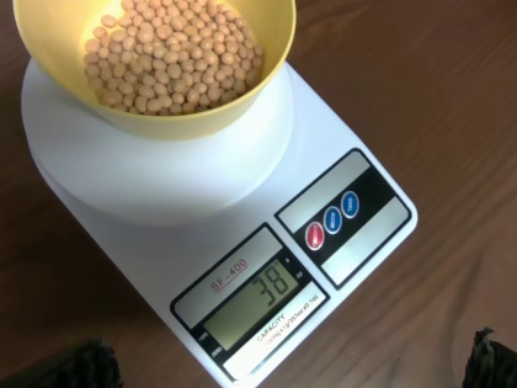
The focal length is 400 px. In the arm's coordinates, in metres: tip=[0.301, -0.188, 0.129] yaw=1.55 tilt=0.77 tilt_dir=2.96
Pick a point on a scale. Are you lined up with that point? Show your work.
Scale: at (246, 219)
Going straight down, the gripper lands at: (258, 354)
Gap right in the image ~ -0.009 m
Gap up in the image ~ 0.070 m
Image right, in the arm's axes = (cos(yaw), sin(yaw)) = (cos(1.55), sin(1.55)) = (0.021, 1.000)
Image up, in the arm's axes = (-sin(yaw), cos(yaw)) = (-1.000, 0.021)
Move = gap right * image right + gap up * image up = -0.009 * (0.021, 1.000) + 0.070 * (-1.000, 0.021) = (-0.070, -0.008) m
Target = tip + move = (0.301, -0.188) + (-0.070, -0.008) = (0.231, -0.196) m
Distance to move = sqrt((-0.070)**2 + (-0.008)**2) = 0.070 m
Lined up (within 0.02 m)? 0.070 >= 0.02, so no
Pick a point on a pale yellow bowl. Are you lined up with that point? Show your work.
Pale yellow bowl: at (58, 22)
Going straight down, the gripper lands at: (258, 354)
Gap right in the image ~ -0.102 m
Gap up in the image ~ 0.145 m
Image right, in the arm's axes = (cos(yaw), sin(yaw)) = (cos(1.55), sin(1.55)) = (0.021, 1.000)
Image up, in the arm's axes = (-sin(yaw), cos(yaw)) = (-1.000, 0.021)
Move = gap right * image right + gap up * image up = -0.102 * (0.021, 1.000) + 0.145 * (-1.000, 0.021) = (-0.147, -0.099) m
Target = tip + move = (0.301, -0.188) + (-0.147, -0.099) = (0.154, -0.287) m
Distance to move = sqrt((-0.147)**2 + (-0.099)**2) = 0.177 m
Lined up (within 0.02 m)? 0.177 >= 0.02, so no
